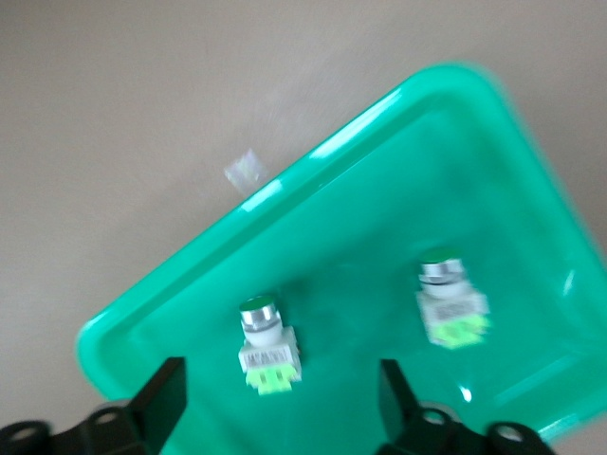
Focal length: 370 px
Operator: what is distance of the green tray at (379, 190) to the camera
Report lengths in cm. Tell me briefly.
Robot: From where the picture was taken, the green tray at (379, 190) is about 25.3 centimeters away.
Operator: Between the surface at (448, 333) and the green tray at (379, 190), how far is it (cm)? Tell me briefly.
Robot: The distance separating the green tray at (379, 190) and the surface at (448, 333) is roughly 10.7 centimeters.
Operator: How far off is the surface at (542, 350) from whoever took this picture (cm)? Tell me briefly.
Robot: The z-distance from the camera to the surface at (542, 350) is 27.6 centimeters.
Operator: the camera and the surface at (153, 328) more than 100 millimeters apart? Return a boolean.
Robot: true
